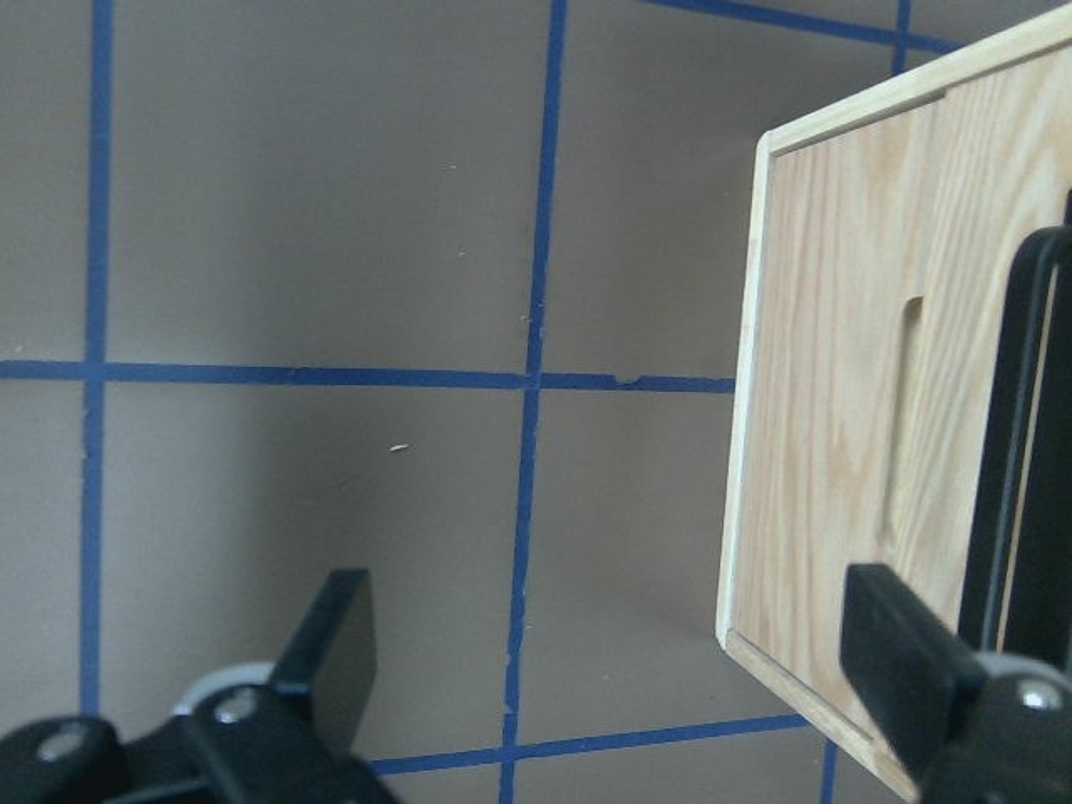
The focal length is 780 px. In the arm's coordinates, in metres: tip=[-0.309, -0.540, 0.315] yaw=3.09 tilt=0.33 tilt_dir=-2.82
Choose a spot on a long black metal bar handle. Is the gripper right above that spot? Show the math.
Long black metal bar handle: pixel (1017, 578)
Where the gripper would land: (420, 423)
Gap right in the image: about 0.171 m
Gap up in the image: about -0.035 m
Image right, in the arm's axes = (cos(yaw), sin(yaw)) = (cos(3.09), sin(3.09)) = (-0.999, 0.052)
Image up, in the arm's axes = (-sin(yaw), cos(yaw)) = (-0.052, -0.999)
Move = gap right * image right + gap up * image up = 0.171 * (-0.999, 0.052) + (-0.035) * (-0.052, -0.999) = (-0.169, 0.044) m
Target = tip + move = (-0.309, -0.540) + (-0.169, 0.044) = (-0.478, -0.496) m
Length of the move = sqrt((-0.169)^2 + 0.044^2) = 0.175 m
Lined up (within 0.02 m)? 0.175 >= 0.02, so no
